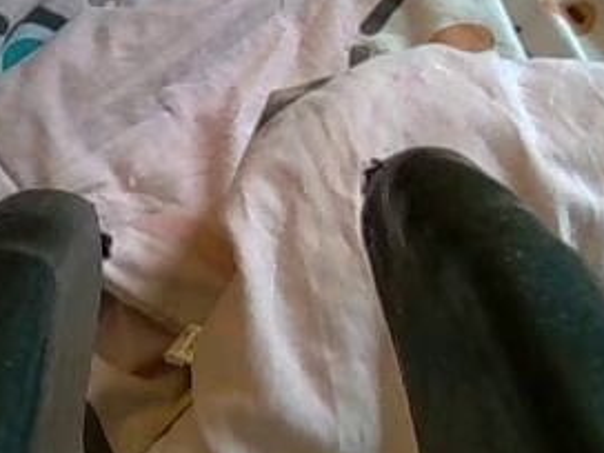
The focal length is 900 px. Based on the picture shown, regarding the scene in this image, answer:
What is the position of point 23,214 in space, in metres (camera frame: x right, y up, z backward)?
(-0.027, 0.001, -0.083)

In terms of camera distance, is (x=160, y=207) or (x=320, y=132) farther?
(x=160, y=207)

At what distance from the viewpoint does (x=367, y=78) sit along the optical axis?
309mm

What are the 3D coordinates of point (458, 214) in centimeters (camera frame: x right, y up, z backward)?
(1.4, 0.1, -8.3)

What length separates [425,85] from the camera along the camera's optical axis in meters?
0.303

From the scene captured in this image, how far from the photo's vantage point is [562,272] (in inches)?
2.84

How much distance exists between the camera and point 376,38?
0.444 m

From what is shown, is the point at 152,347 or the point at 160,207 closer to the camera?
the point at 152,347

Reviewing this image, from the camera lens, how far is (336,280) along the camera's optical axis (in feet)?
0.849

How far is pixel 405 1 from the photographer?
0.458 meters

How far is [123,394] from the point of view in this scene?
0.930ft

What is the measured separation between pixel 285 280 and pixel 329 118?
64mm

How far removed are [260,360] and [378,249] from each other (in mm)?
150

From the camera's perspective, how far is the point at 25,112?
373 mm

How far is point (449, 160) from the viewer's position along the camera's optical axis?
0.097 metres

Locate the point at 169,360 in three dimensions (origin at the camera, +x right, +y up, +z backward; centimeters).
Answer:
(-4.1, -4.1, -26.9)

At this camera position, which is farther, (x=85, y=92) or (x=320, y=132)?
(x=85, y=92)

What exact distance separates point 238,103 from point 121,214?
3.16 inches

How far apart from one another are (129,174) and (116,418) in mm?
127

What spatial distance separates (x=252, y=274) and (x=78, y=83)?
0.175 meters
